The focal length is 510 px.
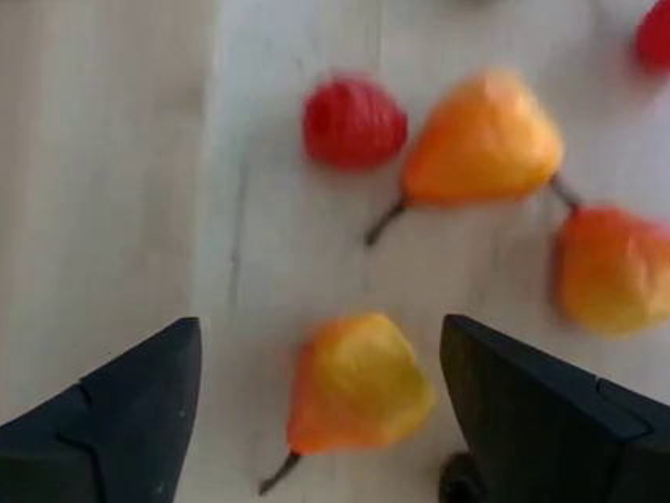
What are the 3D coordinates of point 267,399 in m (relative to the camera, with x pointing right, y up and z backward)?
(-0.017, -0.037, -0.126)

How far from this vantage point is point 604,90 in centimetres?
15.5

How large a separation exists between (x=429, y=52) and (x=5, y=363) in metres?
0.137

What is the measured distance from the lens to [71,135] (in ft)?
0.414

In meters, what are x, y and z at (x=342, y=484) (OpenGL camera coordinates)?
(0.002, -0.057, -0.127)

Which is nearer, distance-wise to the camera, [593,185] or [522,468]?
[522,468]

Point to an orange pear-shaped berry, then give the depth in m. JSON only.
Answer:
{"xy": [359, 381], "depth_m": 0.104}

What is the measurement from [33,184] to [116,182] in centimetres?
2.0

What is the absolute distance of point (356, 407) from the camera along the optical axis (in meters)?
0.104

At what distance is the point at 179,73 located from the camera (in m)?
0.133

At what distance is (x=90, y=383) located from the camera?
2.81 inches

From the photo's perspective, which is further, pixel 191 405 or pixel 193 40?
pixel 193 40

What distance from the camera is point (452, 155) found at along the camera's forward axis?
0.400 ft

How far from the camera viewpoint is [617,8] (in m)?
0.159

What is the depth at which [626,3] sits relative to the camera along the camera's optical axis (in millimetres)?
160

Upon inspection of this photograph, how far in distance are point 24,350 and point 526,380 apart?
11.0cm

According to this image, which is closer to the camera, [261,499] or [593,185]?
[261,499]
